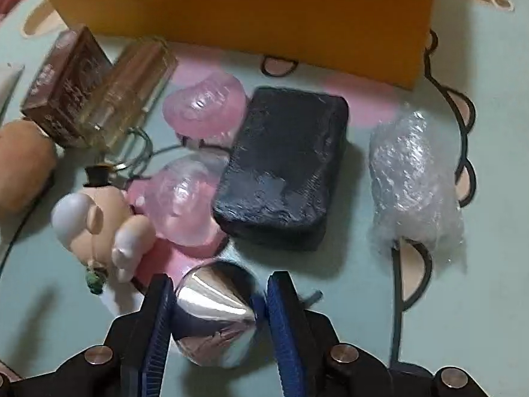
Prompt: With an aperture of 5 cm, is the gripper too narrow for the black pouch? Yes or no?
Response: no

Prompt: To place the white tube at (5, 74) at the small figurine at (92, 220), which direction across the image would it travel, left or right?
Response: right

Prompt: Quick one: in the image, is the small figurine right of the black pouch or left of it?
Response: left

